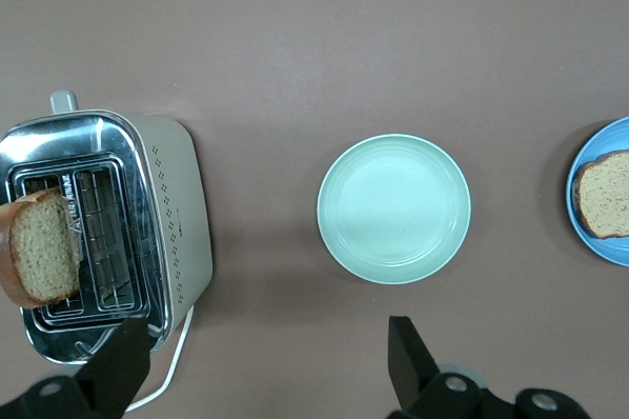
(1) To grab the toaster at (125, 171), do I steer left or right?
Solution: left
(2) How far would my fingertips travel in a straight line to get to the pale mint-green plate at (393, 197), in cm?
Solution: 40.7 cm
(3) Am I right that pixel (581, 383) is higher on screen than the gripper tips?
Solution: no
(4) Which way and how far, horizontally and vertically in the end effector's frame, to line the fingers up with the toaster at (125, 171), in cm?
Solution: left: 15.0 cm and up: 4.3 cm
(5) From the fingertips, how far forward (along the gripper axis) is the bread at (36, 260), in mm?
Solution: 200 mm
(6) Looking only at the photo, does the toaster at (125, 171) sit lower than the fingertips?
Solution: no
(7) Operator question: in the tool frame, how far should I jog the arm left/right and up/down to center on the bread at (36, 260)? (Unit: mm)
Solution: left: 226 mm and down: 37 mm
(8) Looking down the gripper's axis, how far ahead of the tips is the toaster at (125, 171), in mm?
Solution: 221 mm
